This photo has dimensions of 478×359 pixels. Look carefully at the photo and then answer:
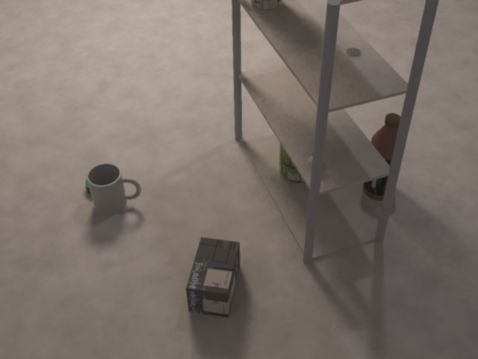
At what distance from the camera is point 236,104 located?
4.559 feet

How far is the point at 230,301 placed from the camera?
43.97 inches

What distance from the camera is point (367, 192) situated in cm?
132.6

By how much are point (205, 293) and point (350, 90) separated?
0.424m

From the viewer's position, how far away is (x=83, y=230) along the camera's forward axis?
127.1 centimetres

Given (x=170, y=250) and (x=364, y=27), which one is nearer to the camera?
(x=170, y=250)

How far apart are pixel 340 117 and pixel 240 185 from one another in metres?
0.275

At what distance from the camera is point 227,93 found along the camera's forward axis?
1.603m

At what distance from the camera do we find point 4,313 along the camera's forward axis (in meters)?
1.130

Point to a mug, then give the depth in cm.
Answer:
(111, 193), 126.2 cm

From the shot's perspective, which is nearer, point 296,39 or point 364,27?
point 296,39

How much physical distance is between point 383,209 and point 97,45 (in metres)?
1.007

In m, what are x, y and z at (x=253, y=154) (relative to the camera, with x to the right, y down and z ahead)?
(0.033, -0.058, 1.423)

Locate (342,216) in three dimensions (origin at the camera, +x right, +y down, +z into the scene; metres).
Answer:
(0.214, 0.077, 1.281)

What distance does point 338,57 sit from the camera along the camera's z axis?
41.47 inches

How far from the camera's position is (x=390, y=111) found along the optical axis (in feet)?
5.048

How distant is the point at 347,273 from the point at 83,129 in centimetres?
73.4

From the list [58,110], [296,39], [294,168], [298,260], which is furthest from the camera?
[58,110]
